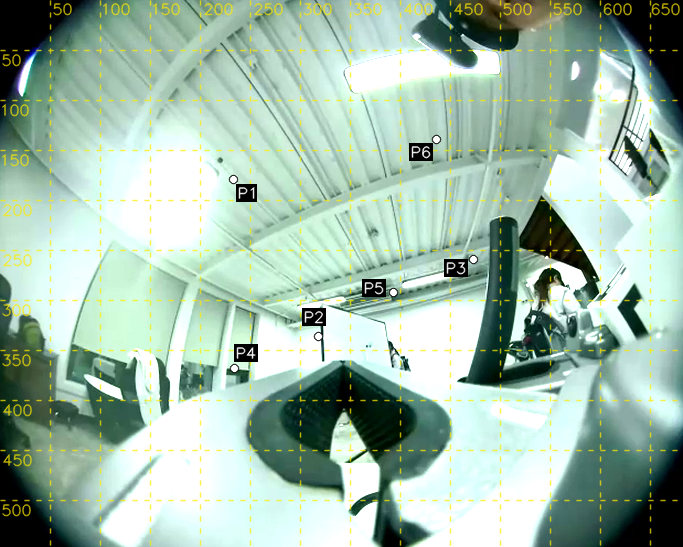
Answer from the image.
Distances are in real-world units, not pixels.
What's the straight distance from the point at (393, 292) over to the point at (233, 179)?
about 3.78 meters

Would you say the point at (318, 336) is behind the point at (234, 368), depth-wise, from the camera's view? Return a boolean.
true

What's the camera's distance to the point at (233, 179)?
about 1.42 meters

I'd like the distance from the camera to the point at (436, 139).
about 1.23 meters

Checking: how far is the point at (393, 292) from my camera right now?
about 3.95 meters

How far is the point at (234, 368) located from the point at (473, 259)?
about 5.50 meters

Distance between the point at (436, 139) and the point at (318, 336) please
about 4.48 meters

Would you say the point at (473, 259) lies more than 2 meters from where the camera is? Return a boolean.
true

